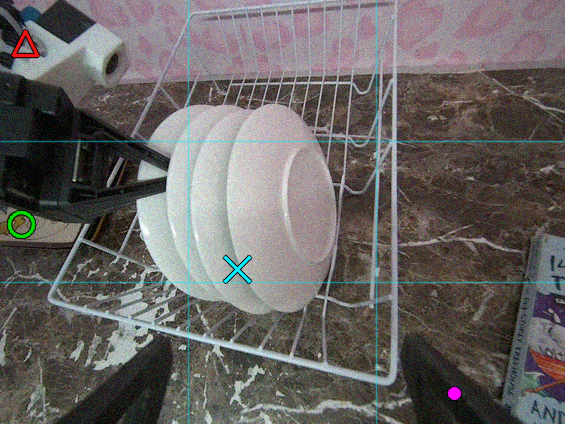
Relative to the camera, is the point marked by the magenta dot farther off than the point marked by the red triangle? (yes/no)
No.

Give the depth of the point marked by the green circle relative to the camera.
15.5 inches.

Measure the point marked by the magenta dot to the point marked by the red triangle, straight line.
11.7 inches.

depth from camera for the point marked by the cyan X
7.4 inches.

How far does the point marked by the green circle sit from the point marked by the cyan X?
17.6 inches.

